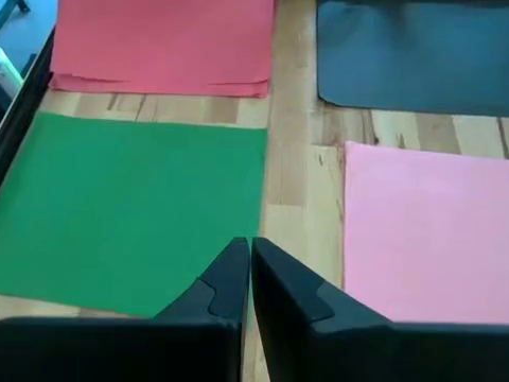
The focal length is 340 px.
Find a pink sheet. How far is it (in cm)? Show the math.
Pixel: (168, 46)
Endpoints: (54, 47), (269, 47)
Apparent span = 269 − 54 = 215 px
Real span ≈ 32.6 cm
Distance from the camera = focal length × real span ÷ apparent span = 340 × 32.6 ÷ 215 = 51.6 cm
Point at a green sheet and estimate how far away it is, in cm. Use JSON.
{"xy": [127, 197], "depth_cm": 39.1}
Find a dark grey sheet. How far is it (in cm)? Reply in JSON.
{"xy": [436, 57], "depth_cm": 47.0}
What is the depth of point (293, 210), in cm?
37.1
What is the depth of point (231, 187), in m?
0.389
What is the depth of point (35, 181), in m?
0.408
